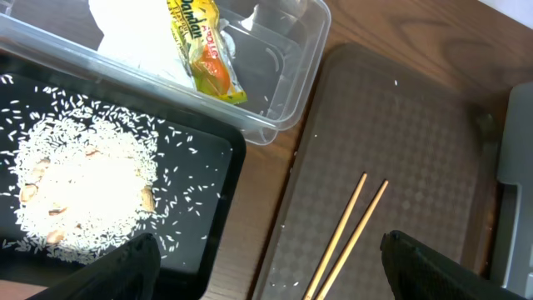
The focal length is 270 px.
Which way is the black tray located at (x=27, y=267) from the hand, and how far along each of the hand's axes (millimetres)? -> 234 mm left, then 145 mm down, then 112 mm forward
